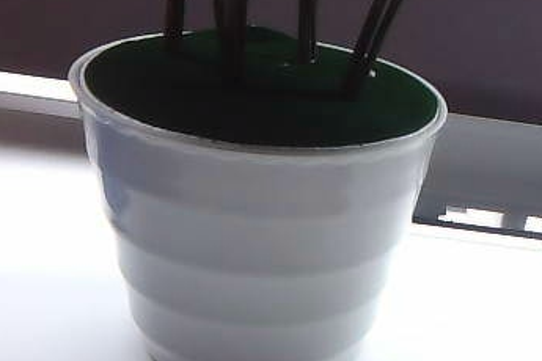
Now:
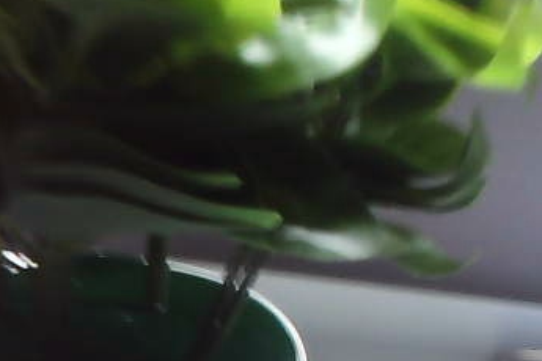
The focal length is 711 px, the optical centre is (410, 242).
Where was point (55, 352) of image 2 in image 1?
[229, 75]
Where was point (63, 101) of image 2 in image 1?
out of view
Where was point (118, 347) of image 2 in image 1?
[280, 79]
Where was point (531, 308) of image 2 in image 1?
out of view
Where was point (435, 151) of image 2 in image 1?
out of view
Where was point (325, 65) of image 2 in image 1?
out of view
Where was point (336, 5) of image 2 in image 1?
out of view
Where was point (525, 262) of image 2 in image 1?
out of view
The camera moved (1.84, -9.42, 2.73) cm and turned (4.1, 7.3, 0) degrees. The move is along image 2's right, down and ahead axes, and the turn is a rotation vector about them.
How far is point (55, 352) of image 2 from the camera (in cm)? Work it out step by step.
In image 1: (229, 75)
Lens distortion: small
Corrected for the turn = (229, 75) rotated by (-4.1, -7.3, 0) degrees = (132, 122)
Shift in y = 122 - 352 = -230 px
Pixels from centre = 122 - 242 = -120 px
Depth = (focal length * move down - pixels from centre * move ahead) / shift = (711 * (-9.42) - (-120) * 2.73) / (-230) = (-6697.62 - (-327.6)) / (-230) = -6370.02 / (-230) = 27.7 cm
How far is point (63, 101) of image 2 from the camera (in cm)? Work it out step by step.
In image 1: out of view, so can't triangulate
Estimated depth: about 17.8 cm
